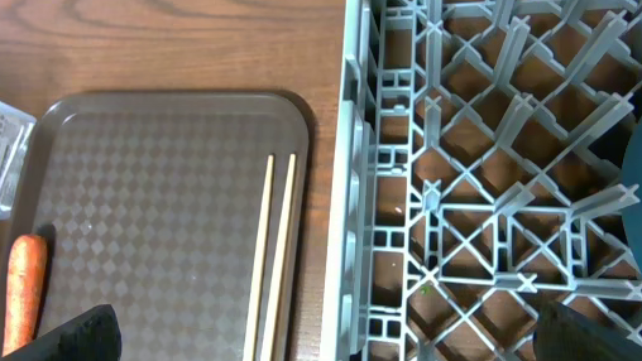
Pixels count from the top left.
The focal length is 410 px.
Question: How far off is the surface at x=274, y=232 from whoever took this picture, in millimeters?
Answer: The camera is 354 mm from the surface at x=274, y=232.

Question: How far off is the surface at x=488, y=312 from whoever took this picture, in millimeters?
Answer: The camera is 299 mm from the surface at x=488, y=312.

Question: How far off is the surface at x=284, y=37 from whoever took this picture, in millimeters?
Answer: The camera is 400 mm from the surface at x=284, y=37.

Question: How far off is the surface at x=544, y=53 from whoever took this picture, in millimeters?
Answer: The camera is 318 mm from the surface at x=544, y=53.

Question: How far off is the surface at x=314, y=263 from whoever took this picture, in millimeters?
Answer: The camera is 343 mm from the surface at x=314, y=263.

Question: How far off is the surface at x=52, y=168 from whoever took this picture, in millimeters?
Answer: The camera is 430 mm from the surface at x=52, y=168.

